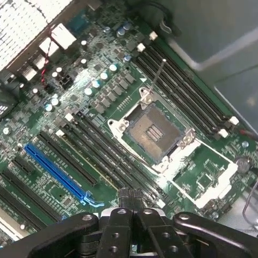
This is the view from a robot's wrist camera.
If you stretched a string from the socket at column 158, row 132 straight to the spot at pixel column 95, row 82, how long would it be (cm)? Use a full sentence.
Taking depth into account, the socket at column 158, row 132 and the spot at pixel column 95, row 82 are 9.8 centimetres apart.
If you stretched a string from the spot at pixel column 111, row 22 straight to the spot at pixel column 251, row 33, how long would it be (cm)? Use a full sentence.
Taking depth into account, the spot at pixel column 111, row 22 and the spot at pixel column 251, row 33 are 16.0 centimetres apart.
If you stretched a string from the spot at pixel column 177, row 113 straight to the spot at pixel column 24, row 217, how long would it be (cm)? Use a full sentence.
Taking depth into account, the spot at pixel column 177, row 113 and the spot at pixel column 24, row 217 are 22.2 centimetres apart.
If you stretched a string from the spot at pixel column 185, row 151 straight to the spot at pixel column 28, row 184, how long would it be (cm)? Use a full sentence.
Taking depth into account, the spot at pixel column 185, row 151 and the spot at pixel column 28, row 184 are 19.5 centimetres apart.
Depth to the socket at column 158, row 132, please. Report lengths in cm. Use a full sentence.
Looking through the camera, the socket at column 158, row 132 is about 26.7 centimetres away.
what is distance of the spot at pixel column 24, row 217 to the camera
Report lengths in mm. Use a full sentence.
The spot at pixel column 24, row 217 has a depth from the camera of 241 millimetres.
